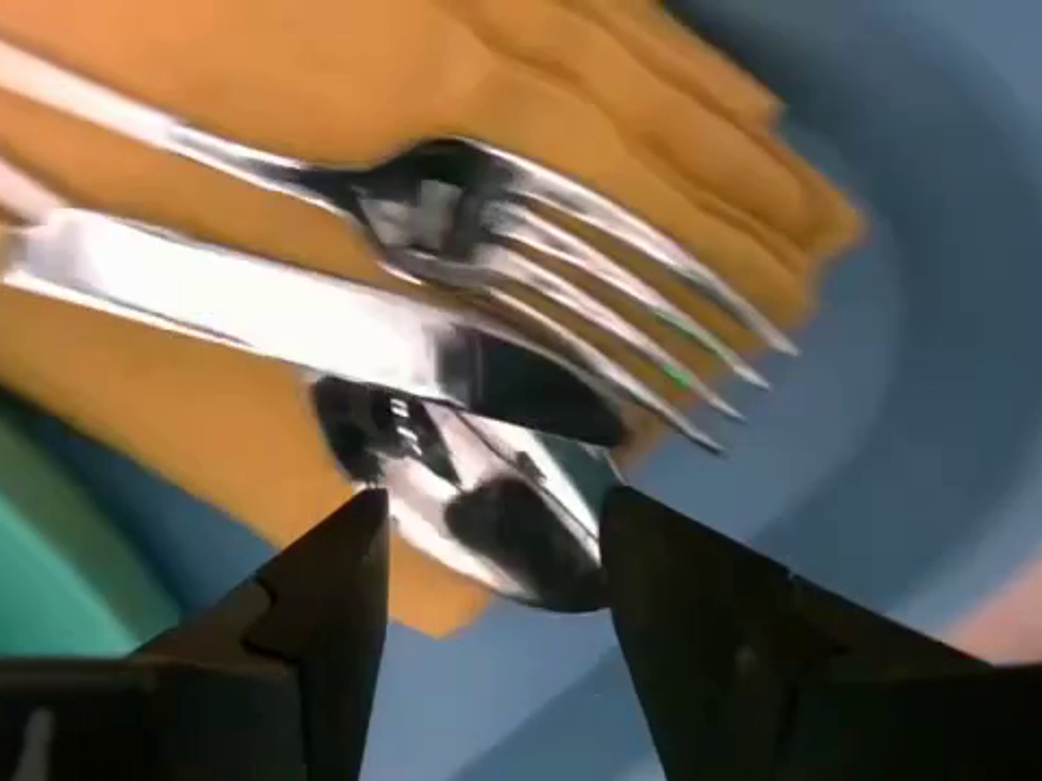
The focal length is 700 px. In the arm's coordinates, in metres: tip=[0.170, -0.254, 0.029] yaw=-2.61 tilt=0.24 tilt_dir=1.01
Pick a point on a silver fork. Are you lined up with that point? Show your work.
Silver fork: at (437, 205)
Where the gripper would land: (499, 483)
Error right in the picture ≈ -0.011 m
Error up in the picture ≈ 0.045 m
Picture right, in the arm's axes = (cos(yaw), sin(yaw)) = (cos(-2.61), sin(-2.61)) = (-0.862, -0.507)
Picture up, in the arm's axes = (-sin(yaw), cos(yaw)) = (0.507, -0.862)
Move = error right · picture right + error up · picture up = -0.011 · (-0.862, -0.507) + 0.045 · (0.507, -0.862) = (0.032, -0.033) m
New position = tip + move = (0.170, -0.254) + (0.032, -0.033) = (0.202, -0.287) m
Distance to move = √(0.032² + (-0.033)²) = 0.046 m
Lined up (within 0.02 m)? 0.046 ≥ 0.02, so no
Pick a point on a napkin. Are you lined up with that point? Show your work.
Napkin: at (326, 79)
Where the gripper would land: (499, 483)
Error right in the picture ≈ -0.028 m
Error up in the picture ≈ 0.061 m
Picture right, in the arm's axes = (cos(yaw), sin(yaw)) = (cos(-2.61), sin(-2.61)) = (-0.862, -0.507)
Picture up, in the arm's axes = (-sin(yaw), cos(yaw)) = (0.507, -0.862)
Move = error right · picture right + error up · picture up = -0.028 · (-0.862, -0.507) + 0.061 · (0.507, -0.862) = (0.055, -0.038) m
New position = tip + move = (0.170, -0.254) + (0.055, -0.038) = (0.225, -0.292) m
Distance to move = √(0.055² + (-0.038)²) = 0.067 m
Lined up (within 0.02 m)? 0.067 ≥ 0.02, so no
